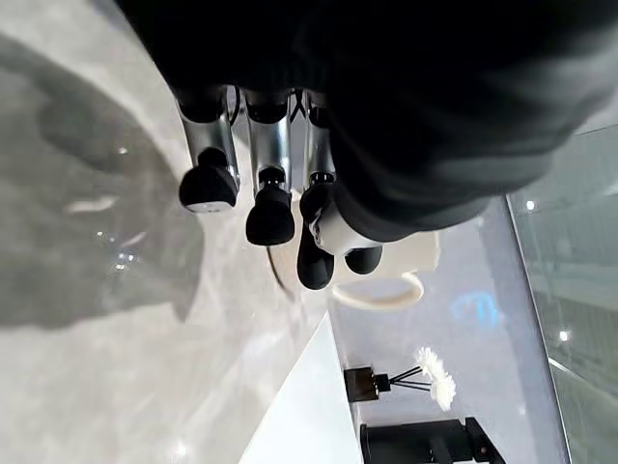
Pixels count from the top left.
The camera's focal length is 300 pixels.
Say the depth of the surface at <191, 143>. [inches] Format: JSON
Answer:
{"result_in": 4.9}
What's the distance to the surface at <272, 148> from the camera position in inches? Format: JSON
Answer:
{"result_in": 5.6}
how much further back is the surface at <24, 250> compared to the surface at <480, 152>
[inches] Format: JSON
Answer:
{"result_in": 1.1}
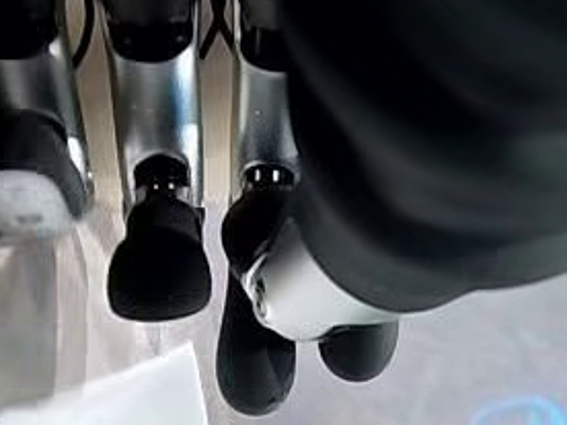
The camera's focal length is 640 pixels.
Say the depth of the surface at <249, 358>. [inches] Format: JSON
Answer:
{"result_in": 4.9}
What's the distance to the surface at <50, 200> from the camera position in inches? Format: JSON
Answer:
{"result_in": 4.5}
